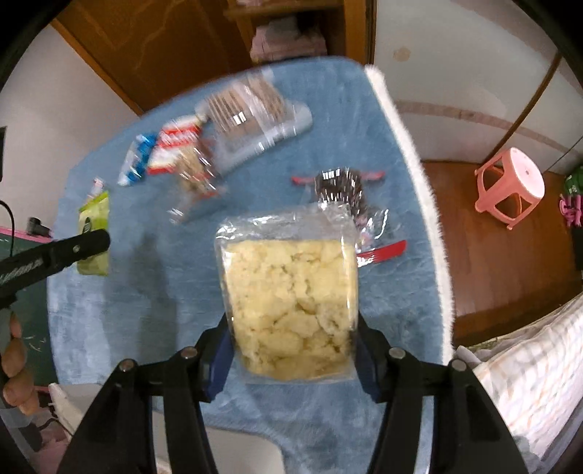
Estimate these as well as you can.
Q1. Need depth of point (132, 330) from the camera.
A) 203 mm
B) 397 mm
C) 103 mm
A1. A

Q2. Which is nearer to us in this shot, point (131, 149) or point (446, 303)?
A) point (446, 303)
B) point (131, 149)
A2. A

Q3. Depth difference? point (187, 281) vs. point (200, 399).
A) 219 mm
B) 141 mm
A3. B

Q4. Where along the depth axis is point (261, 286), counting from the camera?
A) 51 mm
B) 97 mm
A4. B

